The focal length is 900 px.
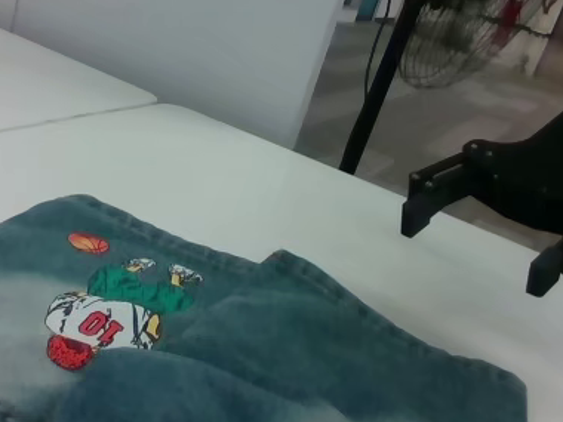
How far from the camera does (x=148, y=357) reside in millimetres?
408

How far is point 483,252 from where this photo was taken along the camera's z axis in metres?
0.820

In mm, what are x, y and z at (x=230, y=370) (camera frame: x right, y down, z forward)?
(-26, 80, 454)

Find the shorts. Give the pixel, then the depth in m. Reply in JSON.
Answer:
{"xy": [294, 400], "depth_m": 0.461}

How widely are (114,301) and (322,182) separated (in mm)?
392

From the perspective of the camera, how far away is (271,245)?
2.233 ft

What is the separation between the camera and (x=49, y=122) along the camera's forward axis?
79.1 centimetres

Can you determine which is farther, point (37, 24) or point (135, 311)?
point (37, 24)

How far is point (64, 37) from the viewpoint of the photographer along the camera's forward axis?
3.488 ft

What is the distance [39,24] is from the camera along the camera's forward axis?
1.071 meters

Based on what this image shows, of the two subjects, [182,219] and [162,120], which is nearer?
[182,219]

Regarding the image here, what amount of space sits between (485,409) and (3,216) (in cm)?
31.7

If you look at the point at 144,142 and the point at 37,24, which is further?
the point at 37,24

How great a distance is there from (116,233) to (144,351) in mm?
200

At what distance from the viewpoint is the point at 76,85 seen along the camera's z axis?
930 mm

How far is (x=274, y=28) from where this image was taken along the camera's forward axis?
97.8cm

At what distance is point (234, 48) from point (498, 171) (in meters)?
0.504

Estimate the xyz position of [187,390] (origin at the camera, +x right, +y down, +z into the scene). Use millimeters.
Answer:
(-42, 81, 405)
